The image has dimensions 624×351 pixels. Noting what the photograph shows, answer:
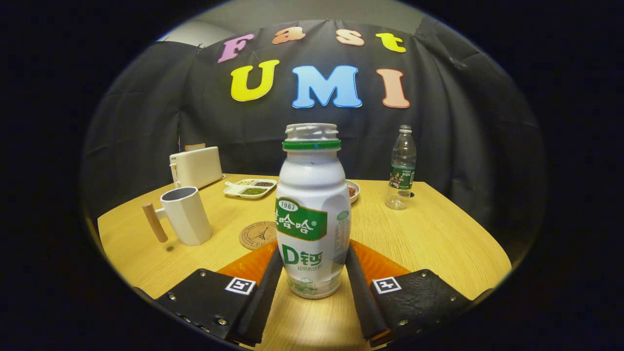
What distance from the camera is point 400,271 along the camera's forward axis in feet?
0.257

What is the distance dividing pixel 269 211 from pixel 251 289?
353 millimetres

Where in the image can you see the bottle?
(312, 204)

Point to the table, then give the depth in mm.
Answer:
[438,233], 232 mm

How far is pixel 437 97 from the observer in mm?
585

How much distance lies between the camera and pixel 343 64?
0.667 m

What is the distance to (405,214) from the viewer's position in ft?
1.104

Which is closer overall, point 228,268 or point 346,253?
point 228,268

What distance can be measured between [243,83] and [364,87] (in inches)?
29.52

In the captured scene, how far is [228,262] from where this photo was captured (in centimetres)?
19.4

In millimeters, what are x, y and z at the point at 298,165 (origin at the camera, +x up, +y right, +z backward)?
(11, -10, -94)

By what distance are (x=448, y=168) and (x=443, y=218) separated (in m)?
0.554

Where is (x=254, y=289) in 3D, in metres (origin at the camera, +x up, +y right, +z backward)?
(-0.069, -0.034, -0.063)

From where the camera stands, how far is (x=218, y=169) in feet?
2.264

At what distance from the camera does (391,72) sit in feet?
2.114

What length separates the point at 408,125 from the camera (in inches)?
28.81

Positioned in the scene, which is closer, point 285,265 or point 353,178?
point 285,265

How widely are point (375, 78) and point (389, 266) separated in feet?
3.221

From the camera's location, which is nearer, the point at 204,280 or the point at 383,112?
the point at 204,280
